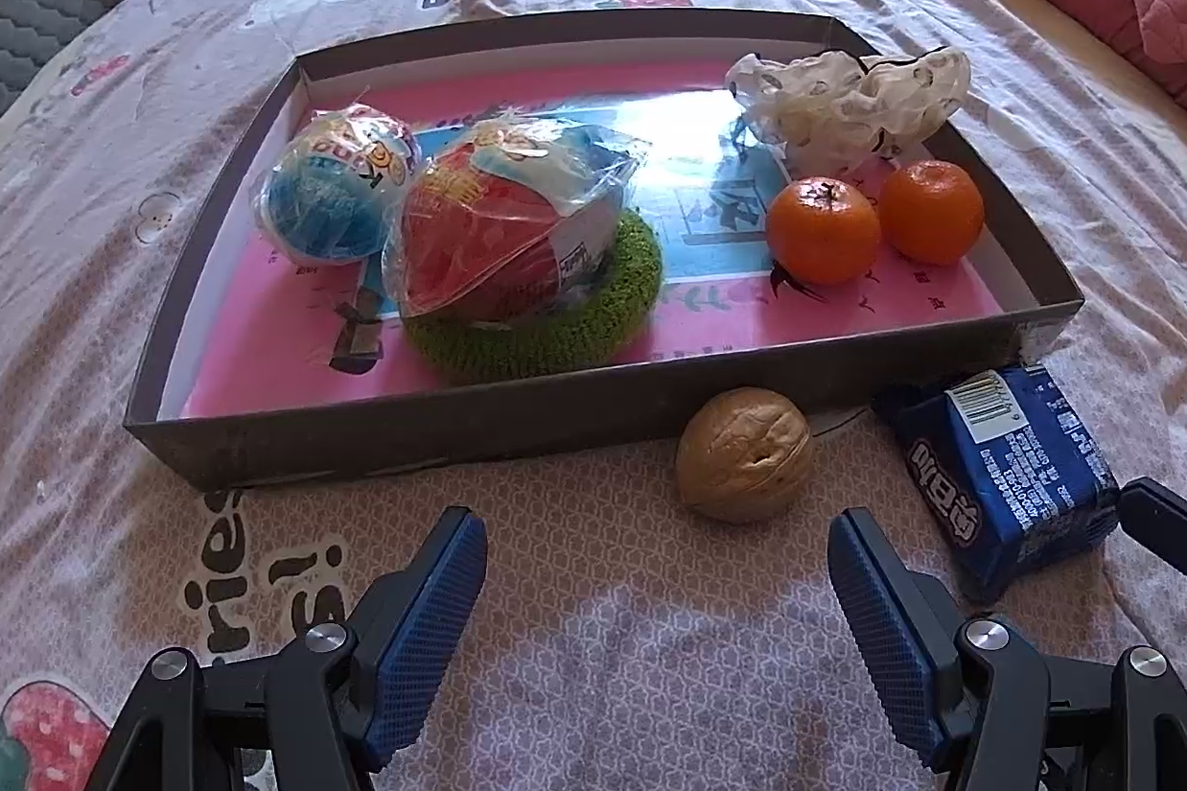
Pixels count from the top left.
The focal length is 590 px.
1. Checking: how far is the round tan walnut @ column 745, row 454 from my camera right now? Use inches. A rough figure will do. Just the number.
5
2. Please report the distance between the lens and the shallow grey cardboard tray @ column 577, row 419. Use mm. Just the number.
144
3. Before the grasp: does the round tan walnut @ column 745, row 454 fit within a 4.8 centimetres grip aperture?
Yes
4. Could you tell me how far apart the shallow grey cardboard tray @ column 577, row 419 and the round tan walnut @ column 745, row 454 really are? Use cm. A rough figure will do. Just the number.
4
